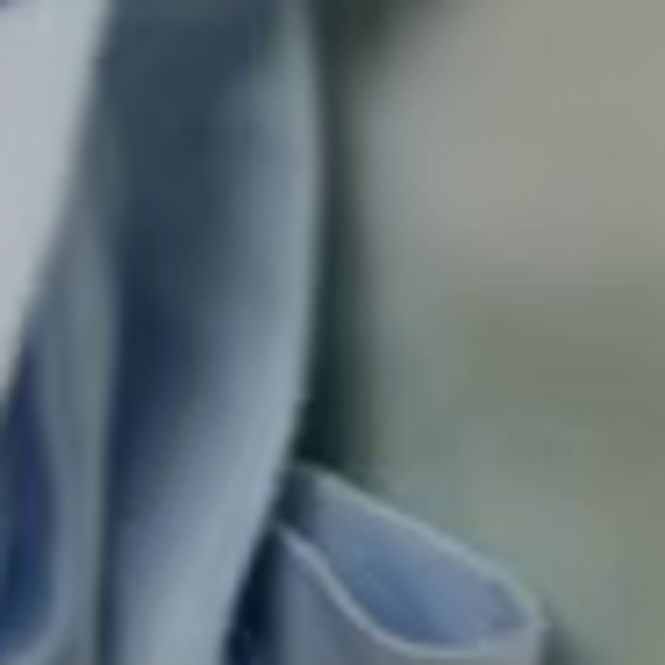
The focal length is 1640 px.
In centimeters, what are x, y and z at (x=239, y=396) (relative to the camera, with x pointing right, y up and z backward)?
(-0.9, -0.6, -15.7)

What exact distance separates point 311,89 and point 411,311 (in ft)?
0.070

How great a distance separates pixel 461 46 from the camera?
0.141 metres

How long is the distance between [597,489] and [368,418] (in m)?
0.023

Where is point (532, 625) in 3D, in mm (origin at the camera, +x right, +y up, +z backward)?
(18, -27, -149)

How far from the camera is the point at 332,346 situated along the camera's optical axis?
0.156 m

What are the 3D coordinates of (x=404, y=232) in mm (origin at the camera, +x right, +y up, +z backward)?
(6, 9, -148)

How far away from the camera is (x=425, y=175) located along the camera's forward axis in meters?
0.145

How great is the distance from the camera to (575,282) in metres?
0.140

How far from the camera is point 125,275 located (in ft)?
0.513

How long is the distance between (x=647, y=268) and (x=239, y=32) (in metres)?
0.042

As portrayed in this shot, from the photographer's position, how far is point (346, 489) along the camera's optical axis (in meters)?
0.158

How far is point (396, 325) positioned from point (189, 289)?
0.020 meters

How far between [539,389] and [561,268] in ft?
0.038

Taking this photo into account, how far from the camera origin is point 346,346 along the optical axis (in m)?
0.155

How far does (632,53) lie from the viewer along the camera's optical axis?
0.133 meters

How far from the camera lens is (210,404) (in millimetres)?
158

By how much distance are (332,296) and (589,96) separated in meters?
0.031
